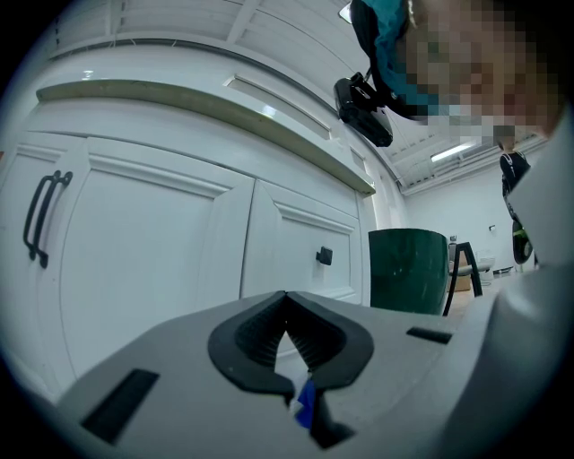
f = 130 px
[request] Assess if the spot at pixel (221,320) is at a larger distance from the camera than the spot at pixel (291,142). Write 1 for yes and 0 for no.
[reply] 0
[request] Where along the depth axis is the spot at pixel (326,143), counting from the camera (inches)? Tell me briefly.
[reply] Looks like 10.7 inches.
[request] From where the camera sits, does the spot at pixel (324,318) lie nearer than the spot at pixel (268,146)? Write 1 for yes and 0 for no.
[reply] 1
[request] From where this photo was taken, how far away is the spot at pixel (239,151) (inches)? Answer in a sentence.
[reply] It's 7.7 inches away.
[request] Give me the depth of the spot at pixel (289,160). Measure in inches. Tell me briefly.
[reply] Roughly 9.9 inches from the viewpoint.
